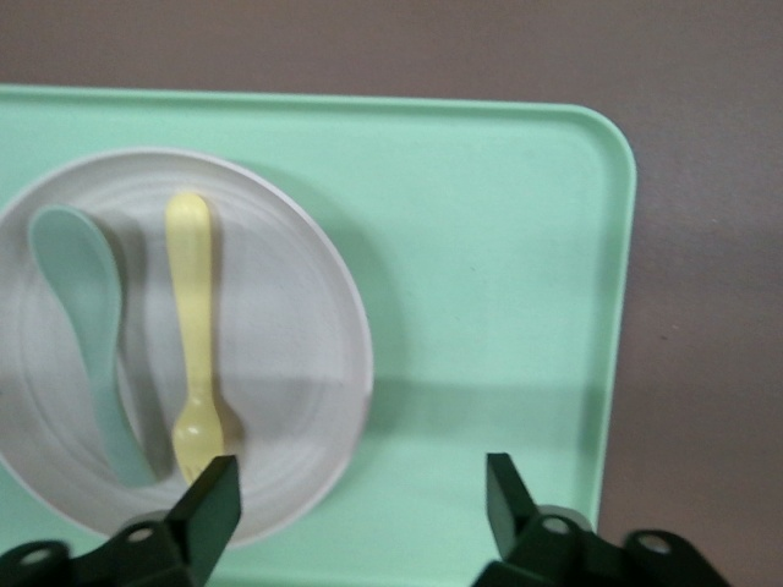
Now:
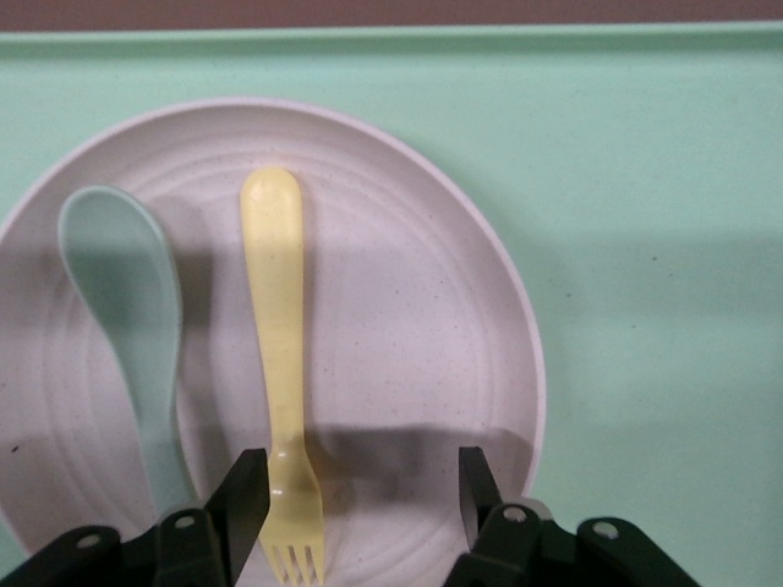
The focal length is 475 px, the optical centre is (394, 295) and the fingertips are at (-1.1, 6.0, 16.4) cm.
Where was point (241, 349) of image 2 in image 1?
[166, 323]
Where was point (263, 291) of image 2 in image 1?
[180, 284]
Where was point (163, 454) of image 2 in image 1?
[105, 397]
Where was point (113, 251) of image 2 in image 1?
[69, 252]
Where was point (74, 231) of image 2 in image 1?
[40, 237]
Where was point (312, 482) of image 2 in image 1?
[217, 422]
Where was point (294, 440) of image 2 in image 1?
[204, 392]
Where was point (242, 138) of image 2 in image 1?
[166, 172]
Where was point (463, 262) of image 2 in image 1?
[325, 269]
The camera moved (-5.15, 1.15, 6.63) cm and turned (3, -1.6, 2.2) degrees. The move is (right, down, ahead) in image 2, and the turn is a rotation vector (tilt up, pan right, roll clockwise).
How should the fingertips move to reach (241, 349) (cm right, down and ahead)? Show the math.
Same point in image 1: (166, 323)
Lens distortion: small
Corrected for the turn = (166, 323) rotated by (-3, 1.6, -2.2) degrees = (183, 356)
Disparity in x = 183 - 241 = -58 px
Pixels from centre = 183 - 394 = -211 px
Depth = (focal length × move right - pixels from centre × move ahead) / disparity = (475 × (-5.15) - (-211) × 6.63) / (-58) = (-2446.25 - (-1398.93)) / (-58) = -1047.32 / (-58) = 18.1 cm
Right of the camera = (x - centre x) × depth / focal length = (241 - 394) × 18.1 / 475 = -5.8 cm
Down from the camera = (y - centre y) × depth / focal length = (349 - 295) × 18.1 / 475 = 2.1 cm
Offset = (right, down, depth) - fingertips = (-5.8, 2.1, 18.1) - (-1.1, 6.0, 16.4) = (-4.7, -3.9, 1.7) cm
Would the fingertips close on that exact spot? no
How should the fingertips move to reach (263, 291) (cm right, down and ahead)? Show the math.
Same point in image 1: (180, 284)
Lens distortion: small
Corrected for the turn = (180, 284) rotated by (-3, 1.6, -2.2) degrees = (196, 317)
Disparity in x = 196 - 263 = -67 px
Pixels from centre = 196 - 394 = -198 px
Depth = (focal length × move right - pixels from centre × move ahead) / disparity = (475 × (-5.15) - (-198) × 6.63) / (-67) = (-2446.25 - (-1312.74)) / (-67) = -1133.51 / (-67) = 16.9 cm
Right of the camera = (x - centre x) × depth / focal length = (263 - 394) × 16.9 / 475 = -4.7 cm
Down from the camera = (y - centre y) × depth / focal length = (291 - 295) × 16.9 / 475 = -0.1 cm
Offset = (right, down, depth) - fingertips = (-4.7, -0.1, 16.9) - (-1.1, 6.0, 16.4) = (-3.6, -6.1, 0.5) cm
Would the fingertips close on that exact spot? no
